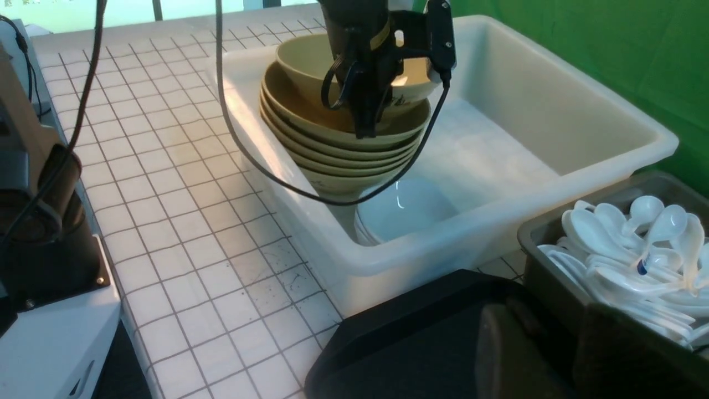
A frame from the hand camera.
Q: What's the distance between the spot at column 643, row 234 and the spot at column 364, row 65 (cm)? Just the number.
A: 42.6
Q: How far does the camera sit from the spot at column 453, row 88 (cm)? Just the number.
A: 93.3
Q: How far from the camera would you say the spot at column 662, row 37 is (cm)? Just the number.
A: 68.1
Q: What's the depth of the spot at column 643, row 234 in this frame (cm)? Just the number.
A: 64.3
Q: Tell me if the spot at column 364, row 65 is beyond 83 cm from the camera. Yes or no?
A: no
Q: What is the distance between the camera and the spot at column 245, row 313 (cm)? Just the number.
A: 56.5
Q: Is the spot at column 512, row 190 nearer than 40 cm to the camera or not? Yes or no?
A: no
